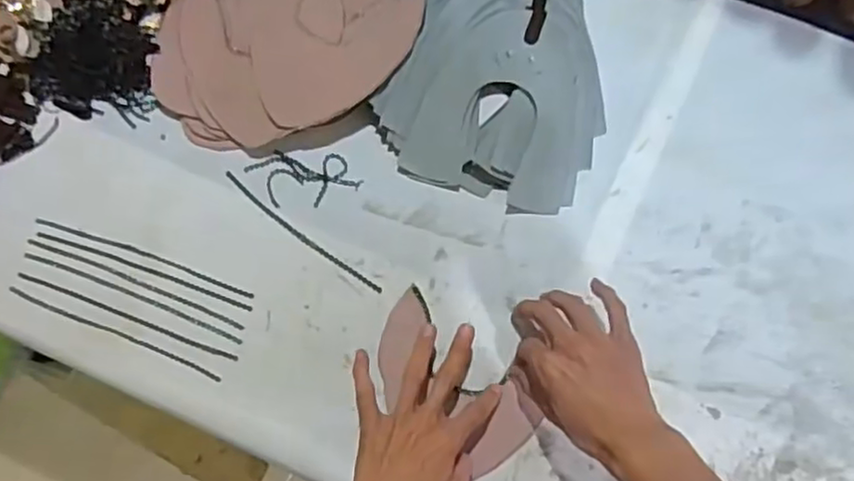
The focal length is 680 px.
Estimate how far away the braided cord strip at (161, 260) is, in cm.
67.5
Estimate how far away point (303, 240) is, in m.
0.66
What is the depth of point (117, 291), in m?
0.67
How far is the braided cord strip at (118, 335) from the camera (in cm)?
66.0
